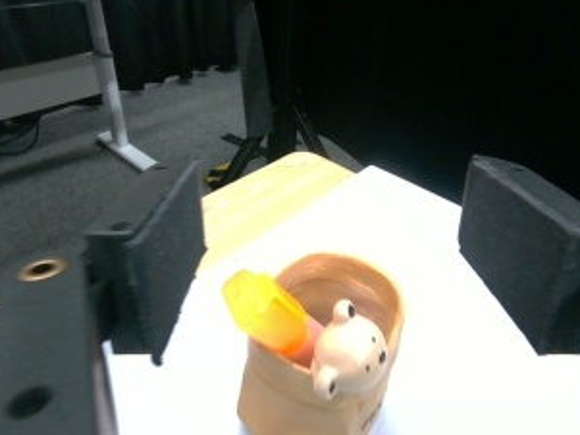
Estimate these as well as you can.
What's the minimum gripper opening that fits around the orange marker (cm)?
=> 2.1 cm.
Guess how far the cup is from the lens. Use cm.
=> 18.1 cm.
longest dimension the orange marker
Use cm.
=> 4.4 cm.
